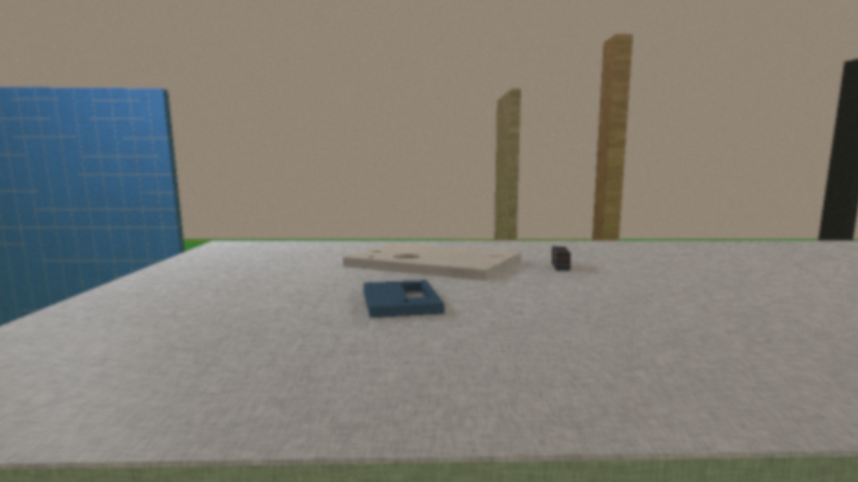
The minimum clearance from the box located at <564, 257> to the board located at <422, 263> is 0.041 m.
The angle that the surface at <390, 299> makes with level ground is 1 degree.
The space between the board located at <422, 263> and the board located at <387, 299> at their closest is 0.066 m.
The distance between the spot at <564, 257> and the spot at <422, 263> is 0.178 m.
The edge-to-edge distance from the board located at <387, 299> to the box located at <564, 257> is 0.186 m.
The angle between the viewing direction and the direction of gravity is 81 degrees.
